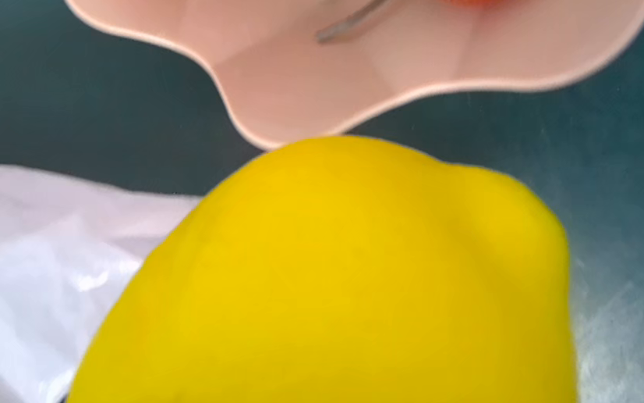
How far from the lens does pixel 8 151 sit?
32.7 cm

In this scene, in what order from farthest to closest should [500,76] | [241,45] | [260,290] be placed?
1. [241,45]
2. [500,76]
3. [260,290]

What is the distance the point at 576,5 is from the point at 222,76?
0.117 metres

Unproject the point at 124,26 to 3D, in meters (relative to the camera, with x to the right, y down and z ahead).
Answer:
(-0.077, -0.064, 0.191)

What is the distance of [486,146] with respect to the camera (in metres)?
0.216

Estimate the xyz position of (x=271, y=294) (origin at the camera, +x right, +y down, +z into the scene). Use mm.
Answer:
(-7, 11, 71)

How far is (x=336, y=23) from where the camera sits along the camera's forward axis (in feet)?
0.607

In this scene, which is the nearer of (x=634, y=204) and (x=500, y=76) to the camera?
(x=500, y=76)

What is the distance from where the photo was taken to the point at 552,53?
0.137 m

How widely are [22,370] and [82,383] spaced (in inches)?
5.78

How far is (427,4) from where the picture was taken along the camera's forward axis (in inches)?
6.90

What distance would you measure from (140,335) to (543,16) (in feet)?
0.420

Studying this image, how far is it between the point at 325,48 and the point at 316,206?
12.5 cm

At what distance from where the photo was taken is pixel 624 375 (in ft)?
0.732

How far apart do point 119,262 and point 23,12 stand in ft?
0.672

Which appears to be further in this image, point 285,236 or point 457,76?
point 457,76

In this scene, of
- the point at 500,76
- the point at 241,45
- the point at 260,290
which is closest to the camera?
the point at 260,290

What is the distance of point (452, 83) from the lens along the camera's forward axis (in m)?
0.156

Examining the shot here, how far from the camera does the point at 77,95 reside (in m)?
0.293

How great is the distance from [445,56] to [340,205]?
10.4 cm

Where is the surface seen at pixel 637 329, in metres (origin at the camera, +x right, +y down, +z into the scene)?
(0.118, 0.042, 0.216)

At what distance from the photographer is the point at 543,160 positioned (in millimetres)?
210
